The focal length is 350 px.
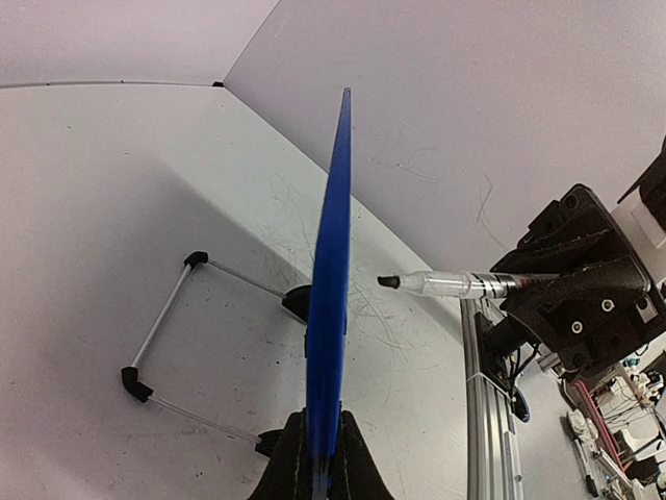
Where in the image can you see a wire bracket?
(162, 317)

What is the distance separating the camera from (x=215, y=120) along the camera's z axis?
0.584 metres

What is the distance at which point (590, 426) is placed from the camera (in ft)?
2.065

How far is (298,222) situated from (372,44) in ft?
1.466

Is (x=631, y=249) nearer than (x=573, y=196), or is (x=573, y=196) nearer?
(x=631, y=249)

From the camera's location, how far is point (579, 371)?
0.517 ft

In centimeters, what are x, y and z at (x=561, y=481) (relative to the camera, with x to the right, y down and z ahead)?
(42.3, 42.4, 43.2)

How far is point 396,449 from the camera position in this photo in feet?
0.990

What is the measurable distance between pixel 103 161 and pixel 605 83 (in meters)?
0.880

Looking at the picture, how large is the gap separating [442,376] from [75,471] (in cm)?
44.2

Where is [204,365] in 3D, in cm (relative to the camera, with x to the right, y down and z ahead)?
(-9.1, 9.2, 24.9)

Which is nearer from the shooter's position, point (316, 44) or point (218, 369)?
point (218, 369)

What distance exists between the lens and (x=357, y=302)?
1.491ft

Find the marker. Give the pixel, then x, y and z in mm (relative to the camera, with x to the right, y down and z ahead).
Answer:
(458,283), at (47, 14, 117)

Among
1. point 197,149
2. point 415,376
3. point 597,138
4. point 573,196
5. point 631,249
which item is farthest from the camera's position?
point 597,138

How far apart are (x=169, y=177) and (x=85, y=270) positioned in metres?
0.182

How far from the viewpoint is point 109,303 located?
0.229m

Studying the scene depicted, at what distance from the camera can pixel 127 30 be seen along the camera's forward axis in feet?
1.395

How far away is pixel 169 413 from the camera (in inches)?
7.96
